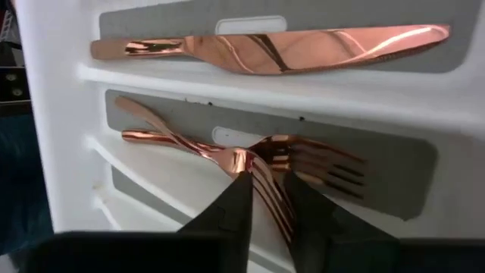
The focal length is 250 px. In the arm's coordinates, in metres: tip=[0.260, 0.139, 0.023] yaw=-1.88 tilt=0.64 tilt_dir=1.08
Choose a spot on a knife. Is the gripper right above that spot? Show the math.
Knife: at (264, 46)
Going straight down, the gripper lands at: (268, 178)
Error right in the picture ~ -0.015 m
Error up in the picture ~ 0.059 m
Picture right, in the arm's axes = (cos(yaw), sin(yaw)) = (cos(-1.88), sin(-1.88)) = (-0.304, -0.953)
Picture up, in the arm's axes = (-sin(yaw), cos(yaw)) = (0.953, -0.304)
Move = error right * picture right + error up * picture up = -0.015 * (-0.304, -0.953) + 0.059 * (0.953, -0.304) = (0.061, -0.004) m
Target = tip + move = (0.260, 0.139) + (0.061, -0.004) = (0.321, 0.135) m
Distance to move = sqrt(0.061**2 + (-0.004)**2) = 0.061 m
Lined up (within 0.02 m)? 0.061 >= 0.02, so no
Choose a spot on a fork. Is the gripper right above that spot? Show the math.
Fork: at (258, 164)
Going straight down, the gripper lands at: (268, 178)
Error right in the picture ~ -0.011 m
Error up in the picture ~ 0.003 m
Picture right, in the arm's axes = (cos(yaw), sin(yaw)) = (cos(-1.88), sin(-1.88)) = (-0.304, -0.953)
Picture up, in the arm's axes = (-sin(yaw), cos(yaw)) = (0.953, -0.304)
Move = error right * picture right + error up * picture up = -0.011 * (-0.304, -0.953) + 0.003 * (0.953, -0.304) = (0.006, 0.010) m
Target = tip + move = (0.260, 0.139) + (0.006, 0.010) = (0.266, 0.149) m
Distance to move = sqrt(0.006**2 + 0.010**2) = 0.012 m
Lined up (within 0.02 m)? 0.012 < 0.02, so yes
